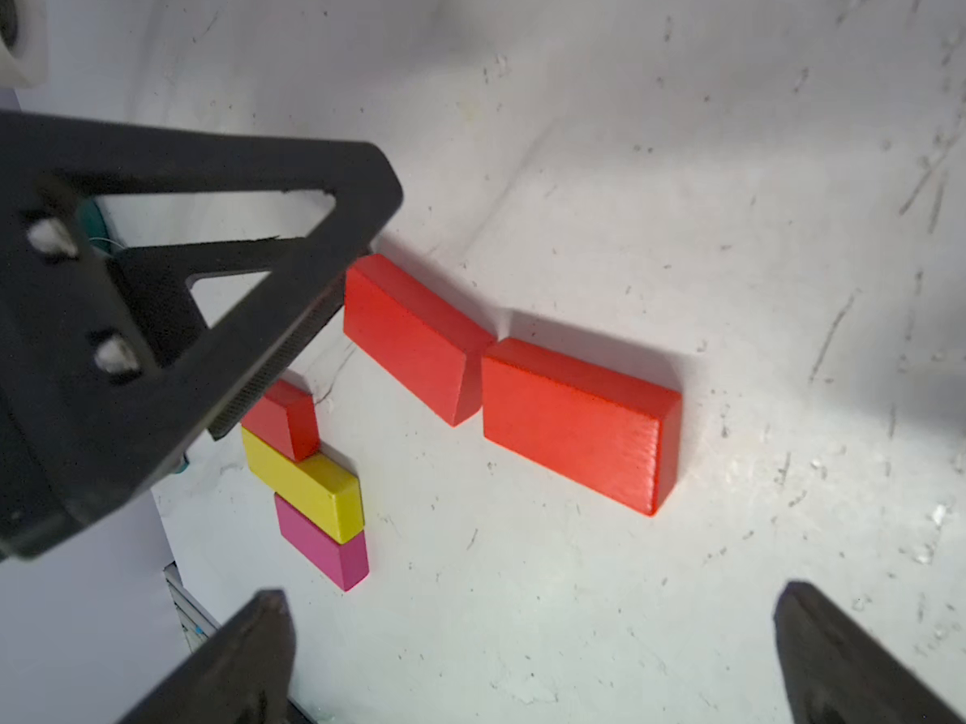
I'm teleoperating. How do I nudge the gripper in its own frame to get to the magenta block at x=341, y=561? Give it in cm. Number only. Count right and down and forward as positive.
[-9.4, 13.7, 12.5]
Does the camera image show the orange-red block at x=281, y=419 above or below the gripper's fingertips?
above
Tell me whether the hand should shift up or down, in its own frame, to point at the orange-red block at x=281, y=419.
down
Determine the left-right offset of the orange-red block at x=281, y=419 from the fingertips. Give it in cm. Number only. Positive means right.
-12.3
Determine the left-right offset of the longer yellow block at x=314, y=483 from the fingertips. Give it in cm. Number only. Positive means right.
-10.5
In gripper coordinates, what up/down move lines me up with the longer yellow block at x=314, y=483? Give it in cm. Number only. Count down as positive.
10.1
